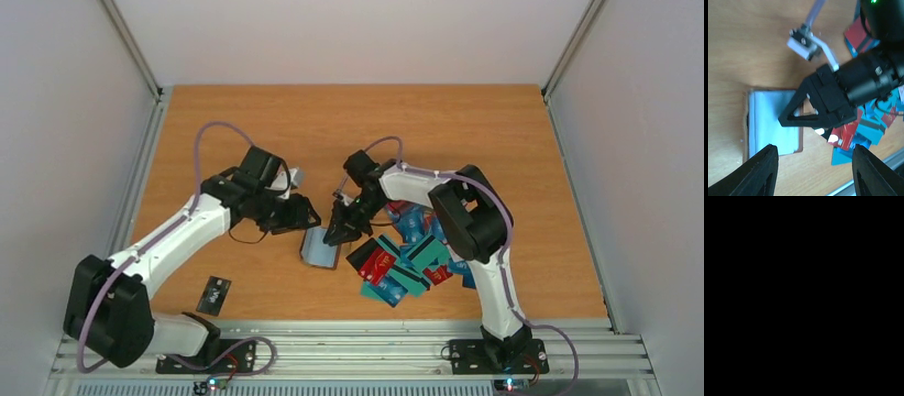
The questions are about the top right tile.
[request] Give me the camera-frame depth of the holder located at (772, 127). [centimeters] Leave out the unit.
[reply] 22.8
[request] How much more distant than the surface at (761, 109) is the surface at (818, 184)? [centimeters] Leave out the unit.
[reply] 7.4
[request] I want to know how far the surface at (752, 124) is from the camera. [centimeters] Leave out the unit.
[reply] 21.9
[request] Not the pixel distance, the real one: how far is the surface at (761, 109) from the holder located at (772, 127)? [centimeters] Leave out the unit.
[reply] 3.0
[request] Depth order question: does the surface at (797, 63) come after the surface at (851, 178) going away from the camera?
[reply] nope
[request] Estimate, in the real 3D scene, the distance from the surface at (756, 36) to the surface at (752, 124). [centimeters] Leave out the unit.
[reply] 11.9
